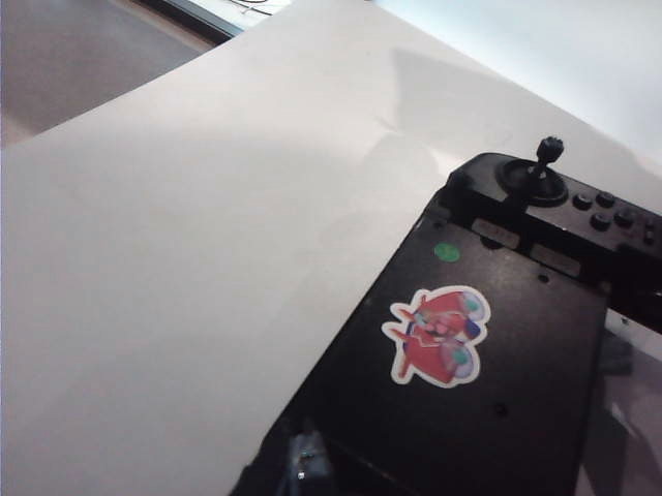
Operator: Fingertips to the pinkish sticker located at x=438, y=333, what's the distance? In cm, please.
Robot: Approximately 8.0 centimetres
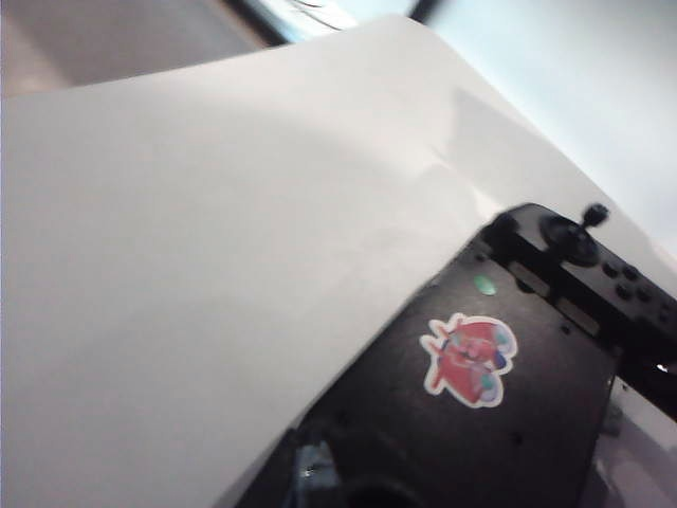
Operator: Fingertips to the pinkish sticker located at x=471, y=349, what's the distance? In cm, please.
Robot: Approximately 10.1 centimetres
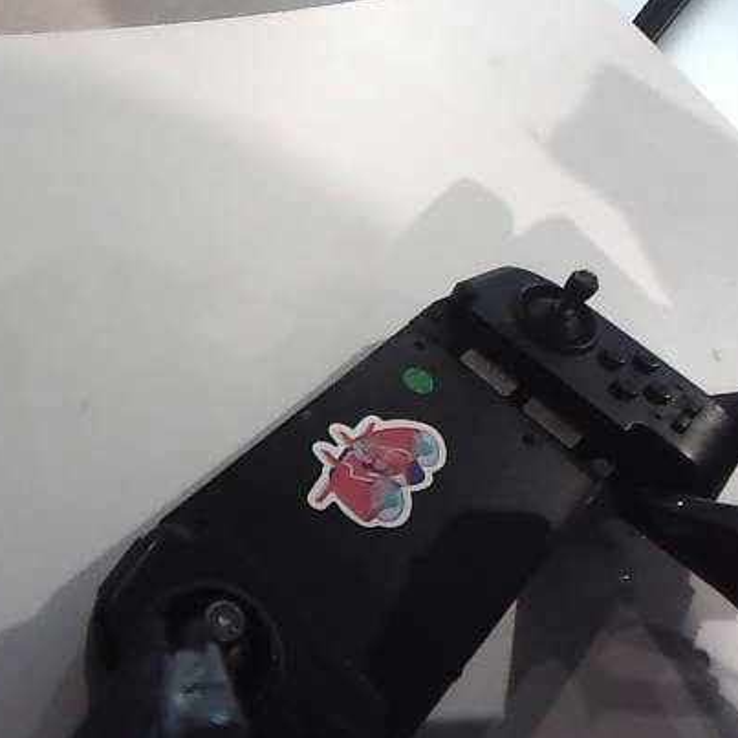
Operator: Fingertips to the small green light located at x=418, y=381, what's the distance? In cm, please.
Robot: Approximately 18.7 centimetres
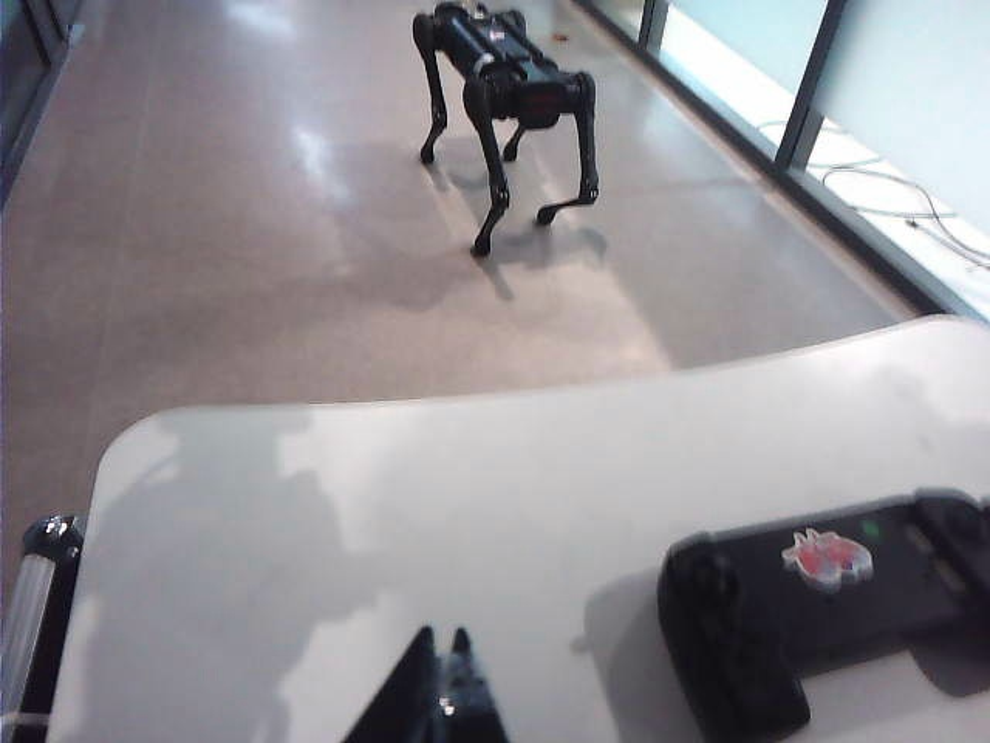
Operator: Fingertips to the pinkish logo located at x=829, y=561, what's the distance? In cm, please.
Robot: Approximately 36.9 centimetres
